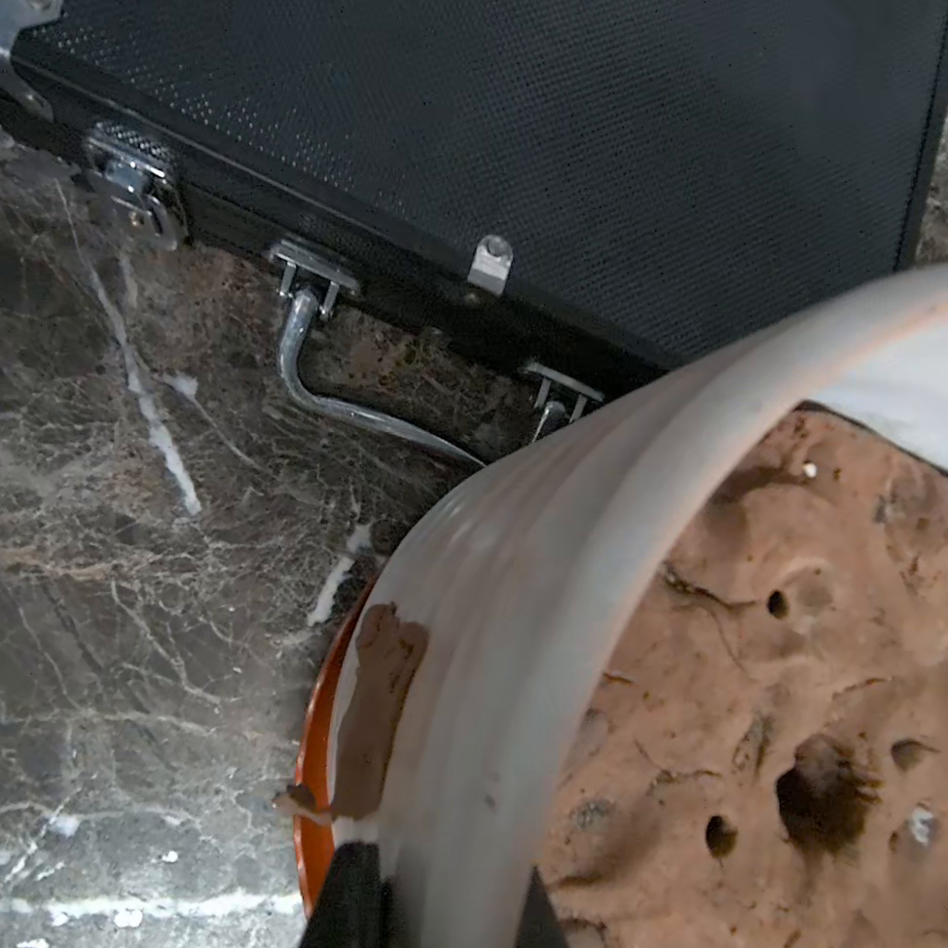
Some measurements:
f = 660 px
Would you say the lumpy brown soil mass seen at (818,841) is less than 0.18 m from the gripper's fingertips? Yes.
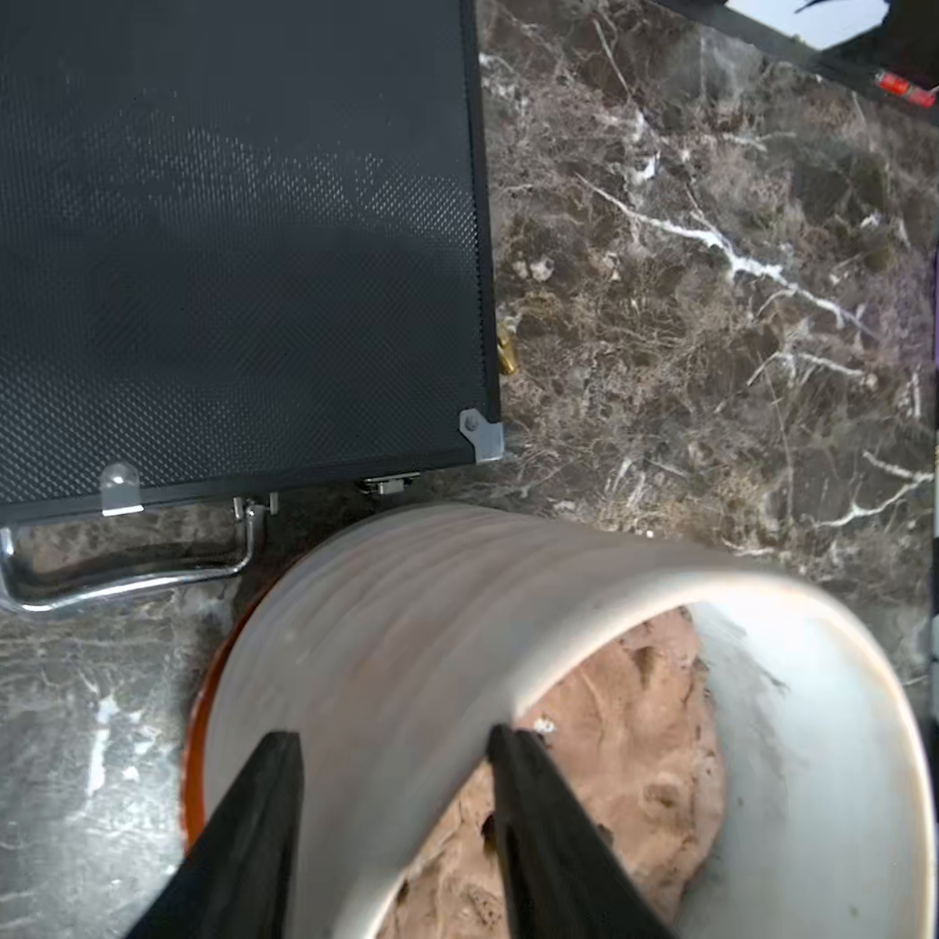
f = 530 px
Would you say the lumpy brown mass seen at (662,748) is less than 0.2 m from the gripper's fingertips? Yes.
